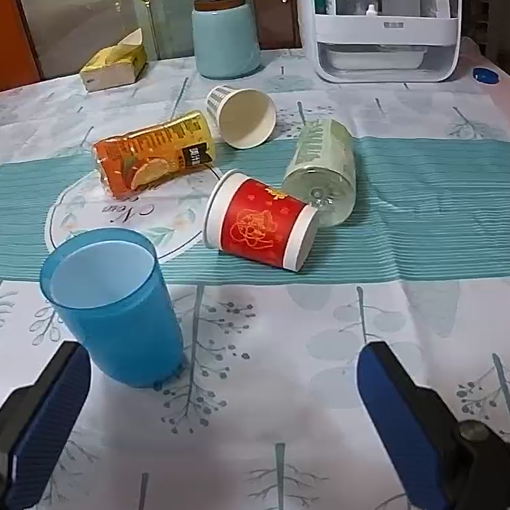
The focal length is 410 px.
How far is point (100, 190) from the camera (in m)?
0.454
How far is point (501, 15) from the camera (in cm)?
226.9
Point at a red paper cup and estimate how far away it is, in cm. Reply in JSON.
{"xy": [257, 223], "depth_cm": 30.3}
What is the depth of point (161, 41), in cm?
81.0
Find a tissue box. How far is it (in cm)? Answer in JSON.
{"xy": [115, 65], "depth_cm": 67.8}
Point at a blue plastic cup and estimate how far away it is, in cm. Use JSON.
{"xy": [100, 280], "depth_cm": 22.0}
